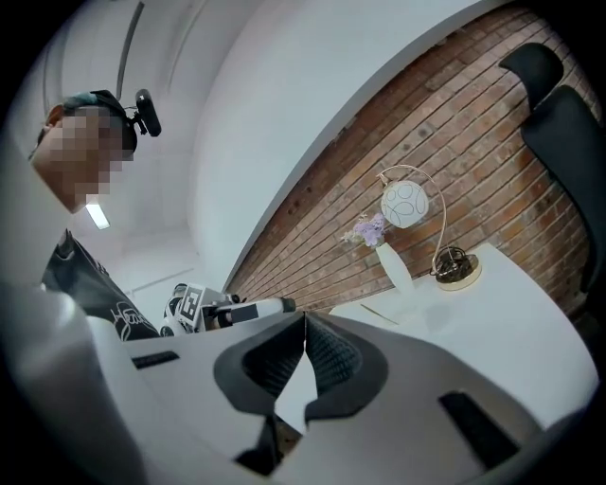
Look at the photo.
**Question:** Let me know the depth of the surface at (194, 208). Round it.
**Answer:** 189 cm.

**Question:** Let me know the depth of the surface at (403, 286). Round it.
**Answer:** 45 cm.

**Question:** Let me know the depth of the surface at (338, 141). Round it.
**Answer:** 56 cm.

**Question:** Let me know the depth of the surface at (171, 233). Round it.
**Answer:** 233 cm.

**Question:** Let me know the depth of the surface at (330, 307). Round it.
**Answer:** 85 cm.

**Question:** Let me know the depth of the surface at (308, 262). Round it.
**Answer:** 88 cm.

